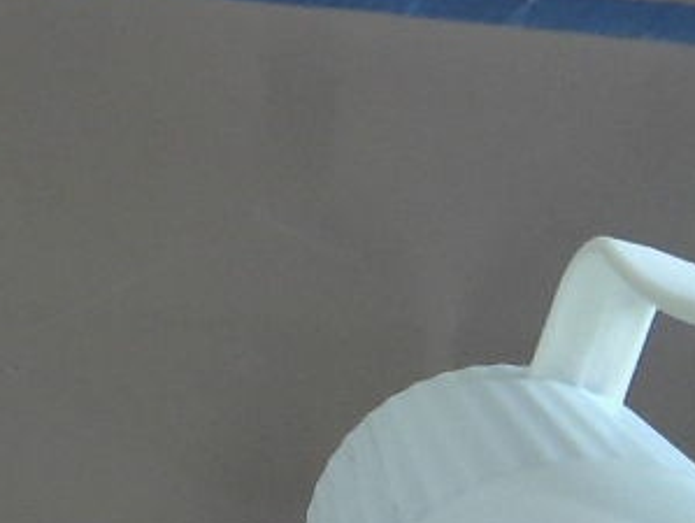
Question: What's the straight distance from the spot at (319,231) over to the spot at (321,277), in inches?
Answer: 0.4 in

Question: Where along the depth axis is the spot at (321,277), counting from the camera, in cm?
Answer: 26.4 cm

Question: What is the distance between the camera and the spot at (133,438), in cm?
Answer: 26.0 cm

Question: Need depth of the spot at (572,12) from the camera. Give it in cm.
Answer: 26.7 cm

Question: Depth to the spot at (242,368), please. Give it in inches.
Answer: 10.4 in

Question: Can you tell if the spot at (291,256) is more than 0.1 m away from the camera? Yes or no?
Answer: yes

